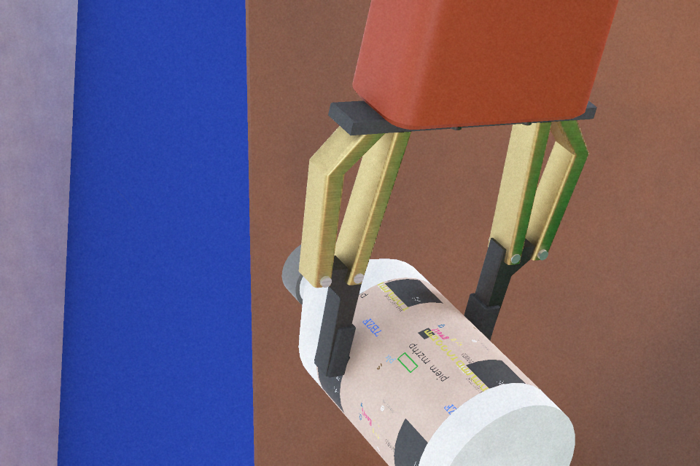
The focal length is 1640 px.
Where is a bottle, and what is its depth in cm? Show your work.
Location: (429, 378)
Edge pixels: (359, 432), (467, 320)
Size in pixels = √((467 − 359)² + (432 − 320)²) = 156 px
Actual size ≈ 6.4 cm
Distance from the camera = focal length × actual size / size in pixels = 1640 × 6.4 / 156 = 67.3 cm
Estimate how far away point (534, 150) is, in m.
0.662
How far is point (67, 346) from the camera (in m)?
1.708
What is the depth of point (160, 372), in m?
1.686
